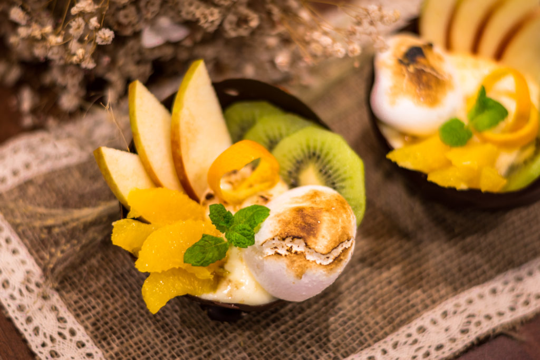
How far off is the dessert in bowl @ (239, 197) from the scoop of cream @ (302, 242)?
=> The estimated distance from the dessert in bowl @ (239, 197) to the scoop of cream @ (302, 242) is 1.6 in.
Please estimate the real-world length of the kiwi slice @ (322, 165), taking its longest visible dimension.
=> The overall length of the kiwi slice @ (322, 165) works out to 1.8 in.
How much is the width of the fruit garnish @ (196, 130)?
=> Edge to edge, the fruit garnish @ (196, 130) spans 1.0 in.
